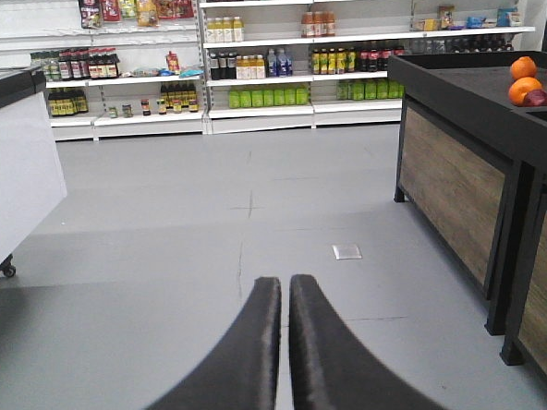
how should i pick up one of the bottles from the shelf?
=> grip it around the body and keep it upright
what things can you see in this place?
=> there are white shelves stocked with bottles and packets, a dark stand with fruit on it, a white unit on the left and a grey tiled floor.
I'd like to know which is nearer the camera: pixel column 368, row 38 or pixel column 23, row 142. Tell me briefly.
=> Pixel column 23, row 142 is in front.
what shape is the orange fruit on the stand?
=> roughly round
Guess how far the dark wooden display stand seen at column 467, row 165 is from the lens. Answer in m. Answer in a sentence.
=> The dark wooden display stand seen at column 467, row 165 sits about 1.56 meters away.
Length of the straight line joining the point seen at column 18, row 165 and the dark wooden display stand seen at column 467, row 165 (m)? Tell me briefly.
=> That's roughly 1.51 meters.
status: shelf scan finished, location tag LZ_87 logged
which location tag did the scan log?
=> the scan logged location tag LZ_87.
